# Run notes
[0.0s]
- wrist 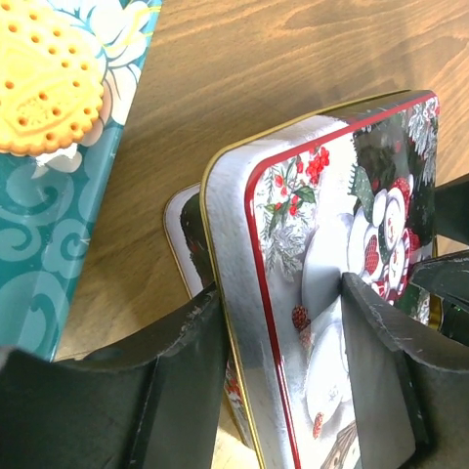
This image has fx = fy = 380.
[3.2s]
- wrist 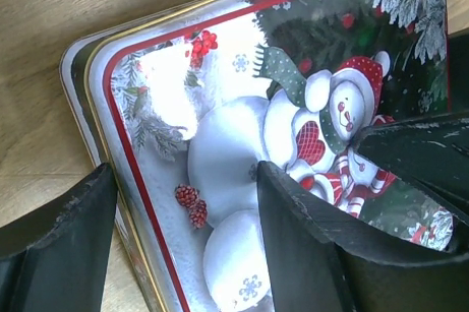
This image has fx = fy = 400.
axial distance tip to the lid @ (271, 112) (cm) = 1.6
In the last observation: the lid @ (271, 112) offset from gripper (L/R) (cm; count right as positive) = 3.2
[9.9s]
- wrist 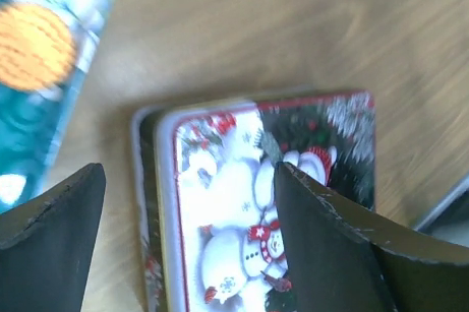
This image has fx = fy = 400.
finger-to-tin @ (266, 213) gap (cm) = 11.7
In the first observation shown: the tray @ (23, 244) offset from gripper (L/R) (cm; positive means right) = -9.0
